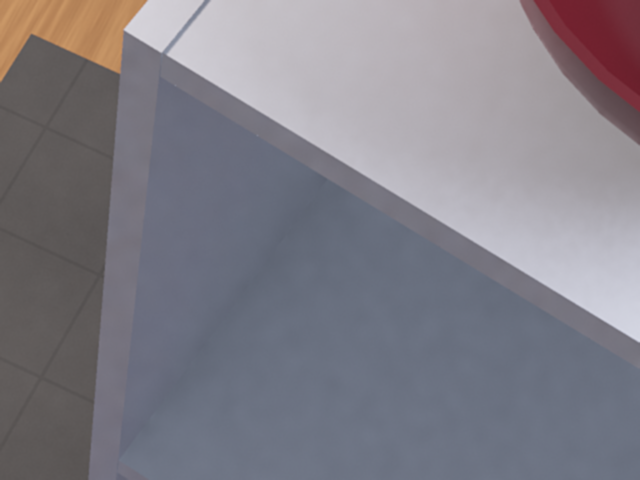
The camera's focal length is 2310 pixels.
Question: In this picture, how far from the camera is the surface at <297, 168>? [mm] Digits only.
Answer: 739

Question: Depth to the surface at <141, 14>, please. [mm] Digits only.
Answer: 528

Question: Is the surface at <542, 238> in excess of 1000 mm from the lens? (Y/N)
Answer: N

Question: Is the surface at <534, 429> nearer the camera than the surface at <128, 13> is? (Y/N)
Answer: Y

Question: Judging by depth only, is the surface at <579, 115> nearer to the viewer than the surface at <607, 471>? (Y/N)
Answer: Y

